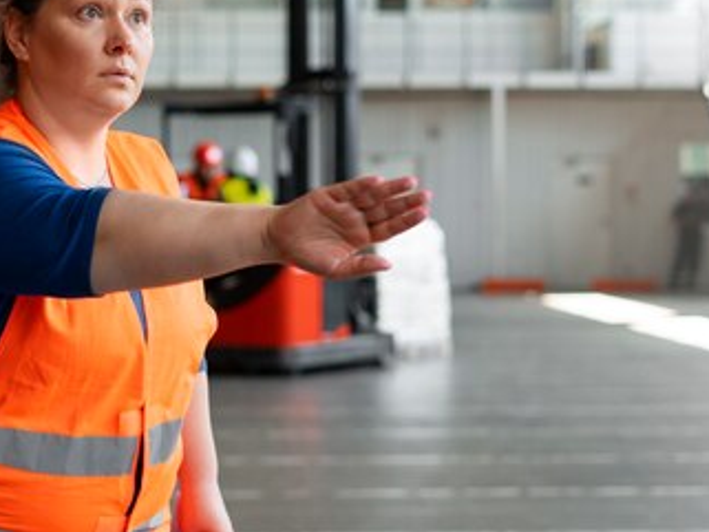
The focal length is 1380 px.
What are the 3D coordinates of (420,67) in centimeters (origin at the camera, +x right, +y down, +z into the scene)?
(126, -378, 2643)

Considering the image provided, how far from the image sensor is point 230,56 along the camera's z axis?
25.7 m

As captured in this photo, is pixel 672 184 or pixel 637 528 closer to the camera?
pixel 637 528

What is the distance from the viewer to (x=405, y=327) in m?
14.3

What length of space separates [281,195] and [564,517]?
283 inches

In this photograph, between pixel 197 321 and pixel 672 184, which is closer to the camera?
pixel 197 321

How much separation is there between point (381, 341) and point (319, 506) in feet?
21.4

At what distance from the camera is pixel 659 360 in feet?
45.8

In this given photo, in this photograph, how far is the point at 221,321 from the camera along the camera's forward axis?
13.0 meters

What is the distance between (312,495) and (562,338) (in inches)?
375

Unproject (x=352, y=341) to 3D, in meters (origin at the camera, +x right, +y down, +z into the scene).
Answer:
(-0.02, 0.71, 13.15)

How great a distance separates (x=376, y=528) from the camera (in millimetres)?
6503

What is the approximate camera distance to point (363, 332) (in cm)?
1369

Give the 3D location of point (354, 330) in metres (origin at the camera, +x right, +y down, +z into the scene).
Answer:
(0.00, 0.63, 13.68)

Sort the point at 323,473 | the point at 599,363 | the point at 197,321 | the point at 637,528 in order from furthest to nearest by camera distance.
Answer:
the point at 599,363, the point at 323,473, the point at 637,528, the point at 197,321

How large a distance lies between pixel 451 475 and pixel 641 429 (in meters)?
2.26

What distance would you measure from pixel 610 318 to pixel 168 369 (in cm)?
1838

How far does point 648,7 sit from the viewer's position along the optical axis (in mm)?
26777

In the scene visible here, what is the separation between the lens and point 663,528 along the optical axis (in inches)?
259

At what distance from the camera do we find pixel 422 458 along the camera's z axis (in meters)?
8.39

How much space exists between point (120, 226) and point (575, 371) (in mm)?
11813

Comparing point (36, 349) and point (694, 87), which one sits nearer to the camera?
point (36, 349)

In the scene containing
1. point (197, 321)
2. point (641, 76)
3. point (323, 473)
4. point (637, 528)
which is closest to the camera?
point (197, 321)
